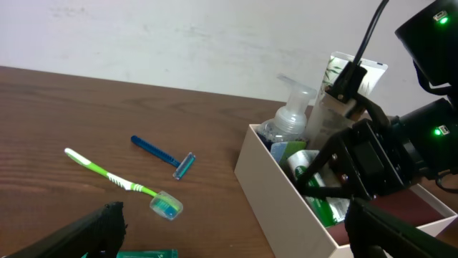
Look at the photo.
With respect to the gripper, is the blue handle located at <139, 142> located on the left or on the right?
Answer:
Left.
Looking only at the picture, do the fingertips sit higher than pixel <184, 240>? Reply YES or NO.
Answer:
YES.
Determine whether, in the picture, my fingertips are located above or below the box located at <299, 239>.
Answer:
Above.
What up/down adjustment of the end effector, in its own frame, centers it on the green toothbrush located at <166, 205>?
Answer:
Down 13.8 centimeters.
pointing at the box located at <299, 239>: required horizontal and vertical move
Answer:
Right 6.7 centimeters, then down 12.2 centimeters.
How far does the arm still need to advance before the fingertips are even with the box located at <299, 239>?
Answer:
Roughly 8.5 centimeters.
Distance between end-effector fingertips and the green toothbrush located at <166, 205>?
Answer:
Roughly 21.6 centimeters.
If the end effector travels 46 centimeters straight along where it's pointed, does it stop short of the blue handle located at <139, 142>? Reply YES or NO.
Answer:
NO.
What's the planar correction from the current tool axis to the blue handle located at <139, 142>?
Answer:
Left 15.0 centimeters, then down 11.3 centimeters.
